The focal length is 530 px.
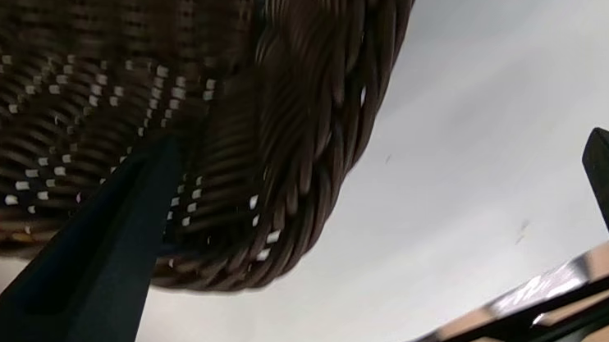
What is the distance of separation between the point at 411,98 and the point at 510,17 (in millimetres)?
56

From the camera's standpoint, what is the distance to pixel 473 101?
0.249 m

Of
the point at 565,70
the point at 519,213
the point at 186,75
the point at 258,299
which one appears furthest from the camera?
the point at 258,299

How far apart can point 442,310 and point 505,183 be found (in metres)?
0.089

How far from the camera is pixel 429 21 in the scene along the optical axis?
0.233 metres

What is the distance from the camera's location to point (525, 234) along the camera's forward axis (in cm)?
28.2

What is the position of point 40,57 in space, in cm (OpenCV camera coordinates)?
(-9.3, -4.0, 19.1)

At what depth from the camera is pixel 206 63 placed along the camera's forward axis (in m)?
0.200

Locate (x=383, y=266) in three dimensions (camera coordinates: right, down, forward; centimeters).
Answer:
(4.5, 5.4, 29.7)

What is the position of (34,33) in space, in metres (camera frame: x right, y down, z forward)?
(-0.095, -0.049, 0.193)

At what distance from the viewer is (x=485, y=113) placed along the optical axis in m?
0.252

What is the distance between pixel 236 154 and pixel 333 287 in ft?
0.531

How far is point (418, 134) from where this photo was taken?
25.9cm

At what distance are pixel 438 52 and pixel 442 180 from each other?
6.8 centimetres

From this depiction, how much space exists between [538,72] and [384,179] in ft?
0.294

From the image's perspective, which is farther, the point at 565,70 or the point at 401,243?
the point at 401,243

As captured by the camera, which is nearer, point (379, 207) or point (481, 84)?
point (481, 84)

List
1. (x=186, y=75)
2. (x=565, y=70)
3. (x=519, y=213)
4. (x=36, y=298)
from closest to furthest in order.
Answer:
1. (x=36, y=298)
2. (x=186, y=75)
3. (x=565, y=70)
4. (x=519, y=213)

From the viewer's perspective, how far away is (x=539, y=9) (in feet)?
0.747

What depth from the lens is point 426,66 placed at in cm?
24.3

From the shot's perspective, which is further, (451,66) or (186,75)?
(451,66)

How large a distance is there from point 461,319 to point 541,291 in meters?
0.049

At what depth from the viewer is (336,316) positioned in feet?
1.035
